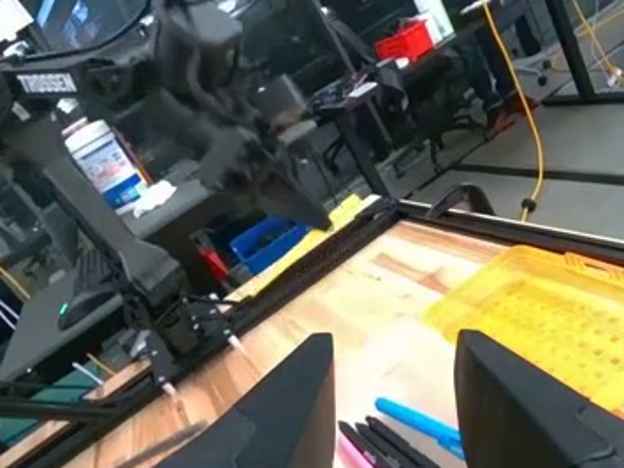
**Question:** Compute the lateral displacement of the blue pen at pixel 394,410 from the center of the fingertips.
**Answer:** 3.6 cm to the right

**Question:** Measure the gap from the fingertips to the black pen at pixel 375,458.
**Answer:** 37.0 cm

**Question:** By how much should the gripper move forward to bring its tips level with the blue pen at pixel 394,410?
**Answer:** 30.5 cm

